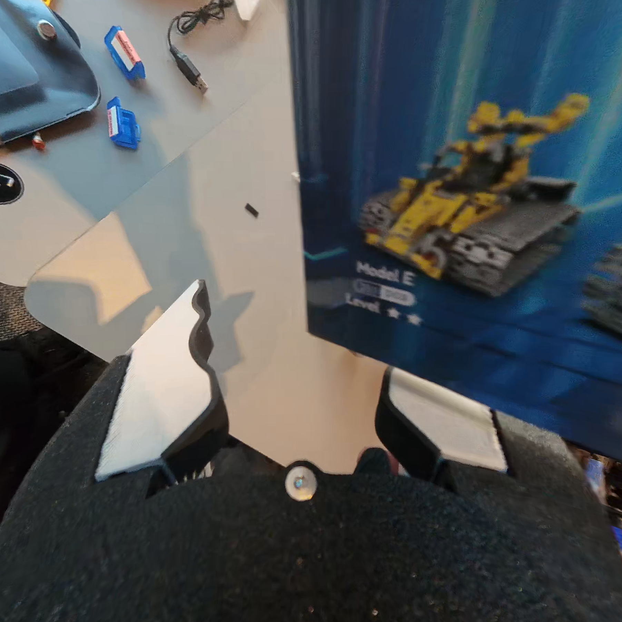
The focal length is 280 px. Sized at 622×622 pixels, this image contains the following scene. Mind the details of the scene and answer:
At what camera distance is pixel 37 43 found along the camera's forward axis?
0.225m

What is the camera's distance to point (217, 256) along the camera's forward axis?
0.264m

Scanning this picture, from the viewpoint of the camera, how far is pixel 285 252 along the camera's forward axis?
312mm

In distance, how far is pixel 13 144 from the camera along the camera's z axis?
0.230 metres

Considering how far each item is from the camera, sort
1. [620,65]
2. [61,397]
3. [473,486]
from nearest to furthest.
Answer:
[620,65] < [473,486] < [61,397]

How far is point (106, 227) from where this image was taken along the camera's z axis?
0.692 ft

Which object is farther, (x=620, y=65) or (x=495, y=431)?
(x=495, y=431)

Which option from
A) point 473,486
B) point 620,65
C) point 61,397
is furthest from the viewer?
point 61,397

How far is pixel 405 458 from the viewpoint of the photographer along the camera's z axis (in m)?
0.070

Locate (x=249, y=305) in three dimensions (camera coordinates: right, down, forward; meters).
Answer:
(-0.064, -0.005, 0.286)

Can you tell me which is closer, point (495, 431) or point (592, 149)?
point (592, 149)

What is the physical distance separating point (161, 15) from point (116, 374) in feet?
1.375

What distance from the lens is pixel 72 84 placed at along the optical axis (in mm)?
242

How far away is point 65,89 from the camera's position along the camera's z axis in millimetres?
240

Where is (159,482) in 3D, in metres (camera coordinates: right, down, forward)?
(-0.031, 0.035, 0.056)

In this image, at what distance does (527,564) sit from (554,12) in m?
0.073

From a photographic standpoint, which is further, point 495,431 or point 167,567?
point 495,431

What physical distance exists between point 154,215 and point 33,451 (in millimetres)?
533

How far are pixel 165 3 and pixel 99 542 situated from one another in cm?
46.9

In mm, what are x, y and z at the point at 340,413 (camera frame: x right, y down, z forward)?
(39, 138, 377)

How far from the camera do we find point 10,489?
421 millimetres

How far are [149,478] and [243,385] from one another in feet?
0.772

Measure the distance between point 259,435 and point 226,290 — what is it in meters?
0.159
